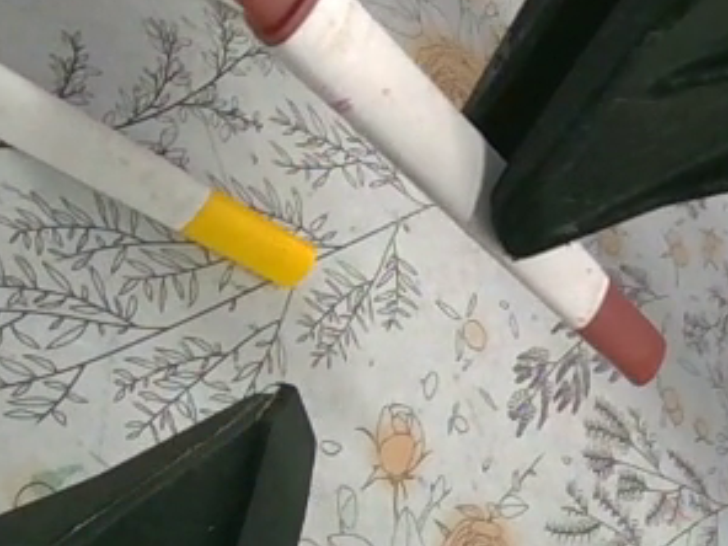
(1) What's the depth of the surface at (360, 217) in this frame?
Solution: Approx. 0.29 m.
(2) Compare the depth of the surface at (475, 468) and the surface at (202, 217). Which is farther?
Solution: The surface at (475, 468).
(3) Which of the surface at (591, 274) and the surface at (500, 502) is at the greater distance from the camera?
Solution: The surface at (500, 502).
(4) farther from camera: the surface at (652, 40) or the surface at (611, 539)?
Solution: The surface at (611, 539).
